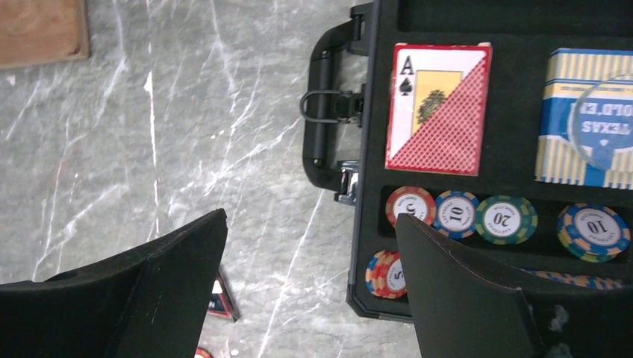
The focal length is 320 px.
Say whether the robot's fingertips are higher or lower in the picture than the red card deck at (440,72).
lower
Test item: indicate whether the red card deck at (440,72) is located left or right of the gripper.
right
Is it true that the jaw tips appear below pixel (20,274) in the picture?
no
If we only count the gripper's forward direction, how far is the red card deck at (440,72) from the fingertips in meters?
0.123 m
